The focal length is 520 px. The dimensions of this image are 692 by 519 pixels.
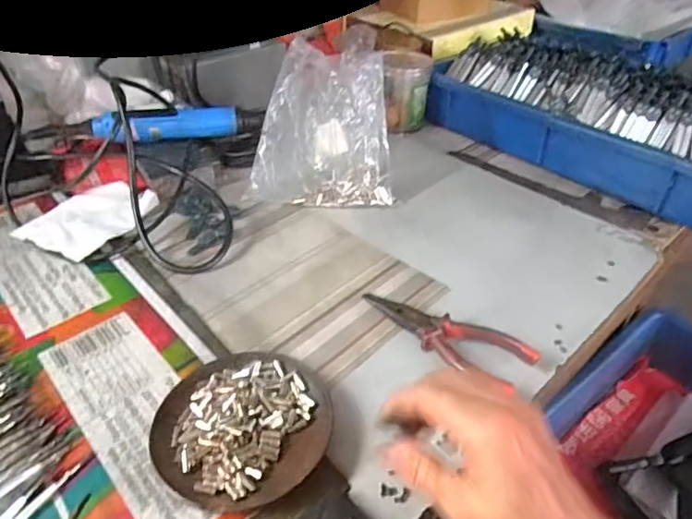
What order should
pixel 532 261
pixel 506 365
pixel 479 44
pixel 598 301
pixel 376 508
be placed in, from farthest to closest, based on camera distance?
1. pixel 479 44
2. pixel 532 261
3. pixel 598 301
4. pixel 506 365
5. pixel 376 508

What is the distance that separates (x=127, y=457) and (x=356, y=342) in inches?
7.28

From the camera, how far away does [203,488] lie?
1.021 feet

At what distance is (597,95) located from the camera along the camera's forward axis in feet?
2.08

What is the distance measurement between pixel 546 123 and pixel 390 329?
34.4cm

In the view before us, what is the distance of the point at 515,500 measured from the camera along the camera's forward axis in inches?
9.33

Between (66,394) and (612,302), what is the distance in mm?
454

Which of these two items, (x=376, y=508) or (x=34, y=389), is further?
(x=34, y=389)

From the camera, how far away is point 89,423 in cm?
36.1

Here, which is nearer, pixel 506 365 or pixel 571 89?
pixel 506 365

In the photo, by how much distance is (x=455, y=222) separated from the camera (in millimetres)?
566

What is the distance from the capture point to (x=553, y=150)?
2.113ft

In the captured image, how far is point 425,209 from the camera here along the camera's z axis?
1.919ft

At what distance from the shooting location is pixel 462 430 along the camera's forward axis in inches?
10.07

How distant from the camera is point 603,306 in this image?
465mm

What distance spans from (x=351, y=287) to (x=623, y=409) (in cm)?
34.6

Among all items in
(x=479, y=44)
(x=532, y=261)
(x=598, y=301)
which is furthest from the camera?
(x=479, y=44)

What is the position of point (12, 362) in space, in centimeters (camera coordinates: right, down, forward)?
(-24.9, 7.7, 39.1)

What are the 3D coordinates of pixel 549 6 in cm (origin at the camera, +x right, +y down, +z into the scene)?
(38.1, -47.4, 98.2)

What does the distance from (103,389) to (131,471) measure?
0.08 meters

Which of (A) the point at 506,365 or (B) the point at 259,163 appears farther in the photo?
(B) the point at 259,163

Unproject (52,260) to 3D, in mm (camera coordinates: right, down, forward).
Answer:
(-280, 1, 499)

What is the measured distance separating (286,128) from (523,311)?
32.5 cm
